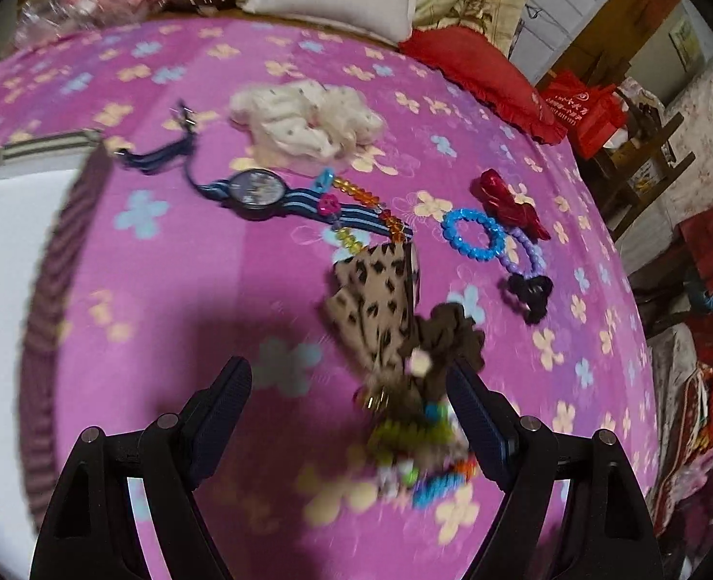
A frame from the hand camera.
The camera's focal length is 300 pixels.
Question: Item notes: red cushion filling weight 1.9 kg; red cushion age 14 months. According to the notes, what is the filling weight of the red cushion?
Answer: The red cushion's filling weight is 1.9 kg.

Question: does the watch near (256, 195) sit closer to the lens than the spot at pixel (363, 340) does
Answer: No

Question: What's the distance between the spot at pixel (542, 249) and the watch near (256, 195)?
Answer: 31.2 cm

Question: What's the distance from my viewpoint to the spot at pixel (467, 302)?
Answer: 21.8 cm

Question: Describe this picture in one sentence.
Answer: A black two-fingered gripper is held over a purple flowered cloth scattered with a striped-strap watch, hair scrunchies and colourful beaded bracelets, with cushions and furniture in the background.

Question: Less than 10 cm between the lens and the spot at pixel (161, 96)?
Answer: No

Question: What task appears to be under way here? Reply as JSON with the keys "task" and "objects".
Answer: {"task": "picking up or sorting small accessories", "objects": ["scrunchies", "beaded bracelets", "watch"]}

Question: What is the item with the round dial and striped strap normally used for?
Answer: It is worn on the wrist to tell the time.

